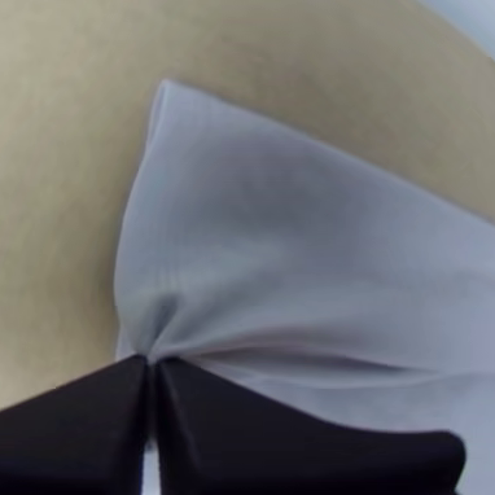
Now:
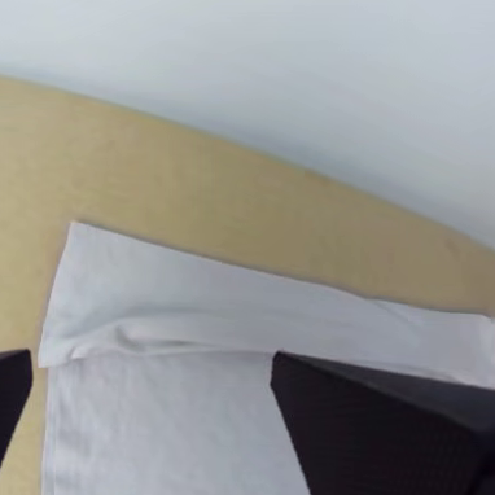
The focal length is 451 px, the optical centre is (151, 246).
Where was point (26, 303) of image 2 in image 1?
[46, 301]
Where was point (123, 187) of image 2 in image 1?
[256, 24]
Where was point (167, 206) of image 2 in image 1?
[336, 72]
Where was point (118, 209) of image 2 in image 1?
[251, 66]
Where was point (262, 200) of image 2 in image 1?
[455, 85]
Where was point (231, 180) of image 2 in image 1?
[414, 45]
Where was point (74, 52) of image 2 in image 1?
out of view
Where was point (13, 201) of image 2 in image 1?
[21, 41]
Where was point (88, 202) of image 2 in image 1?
[191, 47]
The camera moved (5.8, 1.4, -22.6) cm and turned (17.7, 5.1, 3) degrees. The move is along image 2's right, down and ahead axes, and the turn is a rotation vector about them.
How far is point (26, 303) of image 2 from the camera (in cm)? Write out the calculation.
Match in image 1: (46, 301)
Lens distortion: small
Without the rotation = (46, 301) rotated by (-17.7, -5.1, -3) degrees = (-3, 464)
Disparity in y = 464 - 303 = 161 px
Pixels from centre = 464 - 246 = 218 px
Depth = (focal length * move down - pixels from centre * move ahead) / disparity = (451 * 1.4 - 218 * (-22.6)) / 161 = (631.4 - (-4926.8)) / 161 = 5558.2 / 161 = 34.5 cm
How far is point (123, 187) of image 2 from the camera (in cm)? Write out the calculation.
Match in image 1: (256, 24)
Lens distortion: too large to triangulate
Depth ≈ 45.4 cm
